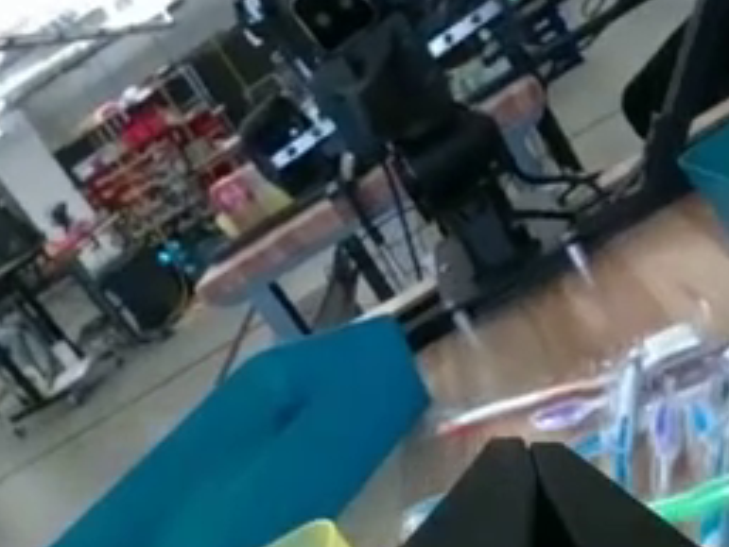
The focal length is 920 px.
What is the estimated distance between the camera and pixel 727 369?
0.470 m

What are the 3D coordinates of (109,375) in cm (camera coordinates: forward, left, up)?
(581.1, 155.7, -64.0)

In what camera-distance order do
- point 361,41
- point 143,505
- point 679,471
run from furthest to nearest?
point 143,505
point 361,41
point 679,471

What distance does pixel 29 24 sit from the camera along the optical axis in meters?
4.855

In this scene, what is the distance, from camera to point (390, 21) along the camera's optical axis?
600 mm

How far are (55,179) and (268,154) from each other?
4.775 metres

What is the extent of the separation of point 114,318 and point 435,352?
4.966 m

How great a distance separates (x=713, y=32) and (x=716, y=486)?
49.2 centimetres

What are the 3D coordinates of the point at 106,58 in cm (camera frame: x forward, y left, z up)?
(497.2, 131.4, 110.2)

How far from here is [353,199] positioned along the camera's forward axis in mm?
1838

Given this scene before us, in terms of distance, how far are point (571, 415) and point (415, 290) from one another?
1.157 ft

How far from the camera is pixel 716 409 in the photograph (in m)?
0.441

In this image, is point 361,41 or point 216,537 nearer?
point 216,537

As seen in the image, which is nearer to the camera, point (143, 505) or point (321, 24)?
point (321, 24)

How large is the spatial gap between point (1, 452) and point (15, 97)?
2.115 m

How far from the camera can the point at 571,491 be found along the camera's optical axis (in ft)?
0.285

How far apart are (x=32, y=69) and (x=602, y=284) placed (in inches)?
185.45

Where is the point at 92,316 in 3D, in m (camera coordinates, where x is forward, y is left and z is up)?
(5.449, 1.547, -0.255)

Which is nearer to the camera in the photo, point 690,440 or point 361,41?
point 690,440

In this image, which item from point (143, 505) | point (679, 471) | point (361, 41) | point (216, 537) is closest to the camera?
point (679, 471)

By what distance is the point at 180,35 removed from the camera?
4.912m

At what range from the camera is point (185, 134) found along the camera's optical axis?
508.1 cm

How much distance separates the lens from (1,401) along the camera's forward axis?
553.2 cm
